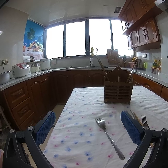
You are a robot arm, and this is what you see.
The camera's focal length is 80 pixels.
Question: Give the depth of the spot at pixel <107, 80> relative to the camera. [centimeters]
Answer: About 38.5 centimeters.

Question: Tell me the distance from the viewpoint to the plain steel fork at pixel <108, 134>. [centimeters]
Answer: About 19.8 centimeters.

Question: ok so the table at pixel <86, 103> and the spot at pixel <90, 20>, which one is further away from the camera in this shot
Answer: The spot at pixel <90, 20>.

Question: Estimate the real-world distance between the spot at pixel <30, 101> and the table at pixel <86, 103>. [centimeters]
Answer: About 90.6 centimeters.

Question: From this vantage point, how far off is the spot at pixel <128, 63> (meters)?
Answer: About 1.628 meters.

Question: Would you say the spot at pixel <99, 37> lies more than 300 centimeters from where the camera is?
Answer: Nope.

